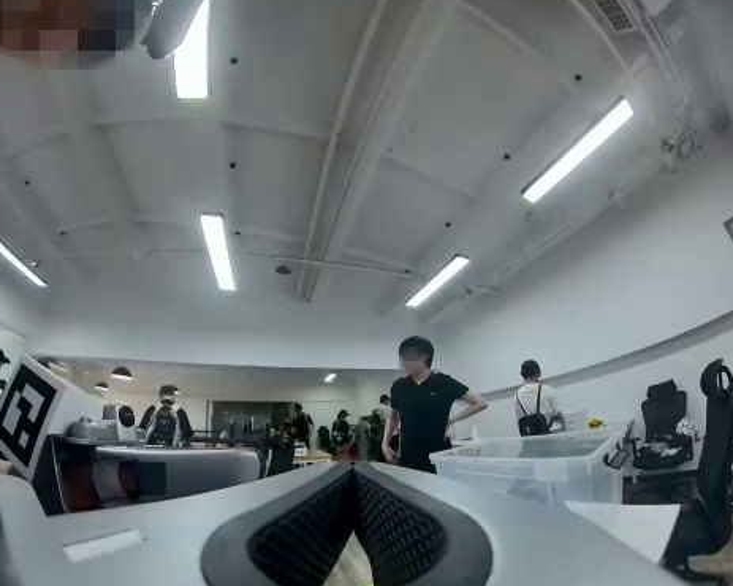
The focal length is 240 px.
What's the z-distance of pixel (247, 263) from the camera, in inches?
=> ~133.4 in
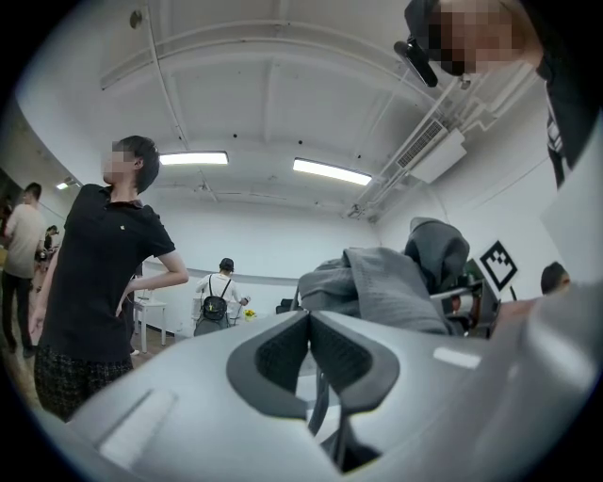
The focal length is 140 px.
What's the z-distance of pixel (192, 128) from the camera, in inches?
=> ~61.1 in
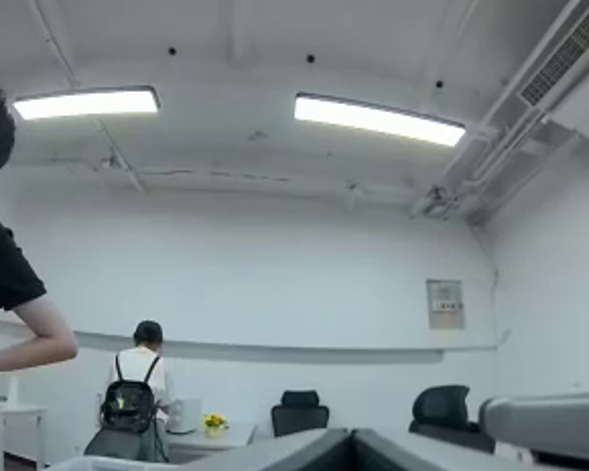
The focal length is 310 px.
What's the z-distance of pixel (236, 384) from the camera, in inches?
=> ~100.6 in
